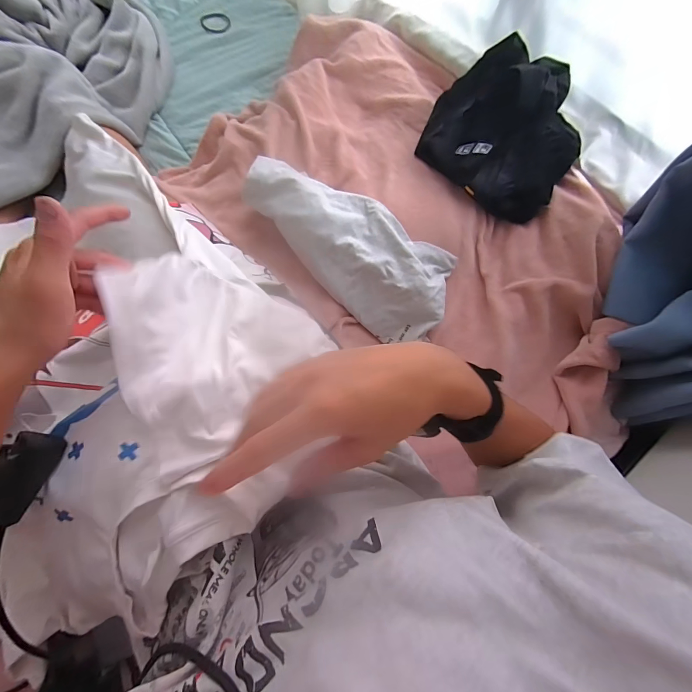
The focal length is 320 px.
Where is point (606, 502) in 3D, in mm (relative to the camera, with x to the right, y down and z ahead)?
(154, 93, 190)

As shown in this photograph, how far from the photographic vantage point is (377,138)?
0.573m

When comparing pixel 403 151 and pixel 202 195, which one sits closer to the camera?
pixel 202 195

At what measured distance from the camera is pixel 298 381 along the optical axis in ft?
0.682

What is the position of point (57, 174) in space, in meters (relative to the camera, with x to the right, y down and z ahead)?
(-0.490, -0.290, 0.545)

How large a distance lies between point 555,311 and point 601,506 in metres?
0.368

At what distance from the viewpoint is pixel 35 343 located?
0.756ft

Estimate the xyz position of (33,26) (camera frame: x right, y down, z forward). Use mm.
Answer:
(-587, -600, 603)

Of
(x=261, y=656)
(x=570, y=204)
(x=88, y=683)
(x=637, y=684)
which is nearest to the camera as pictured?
(x=637, y=684)

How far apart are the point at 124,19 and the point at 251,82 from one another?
0.275m

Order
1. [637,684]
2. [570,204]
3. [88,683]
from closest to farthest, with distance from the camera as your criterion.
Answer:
1. [637,684]
2. [88,683]
3. [570,204]

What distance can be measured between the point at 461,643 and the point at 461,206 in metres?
0.553

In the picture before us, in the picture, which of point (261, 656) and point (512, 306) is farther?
point (512, 306)

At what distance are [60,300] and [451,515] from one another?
312 millimetres

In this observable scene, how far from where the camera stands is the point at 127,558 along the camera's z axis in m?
0.277

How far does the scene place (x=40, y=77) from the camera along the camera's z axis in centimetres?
53.5

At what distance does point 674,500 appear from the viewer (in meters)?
0.469

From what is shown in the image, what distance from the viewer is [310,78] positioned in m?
0.553

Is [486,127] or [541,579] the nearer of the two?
[541,579]

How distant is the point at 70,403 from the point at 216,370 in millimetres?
204

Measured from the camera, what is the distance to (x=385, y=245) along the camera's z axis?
0.478m

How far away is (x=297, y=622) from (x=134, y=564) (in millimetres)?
181

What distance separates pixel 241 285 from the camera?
349mm
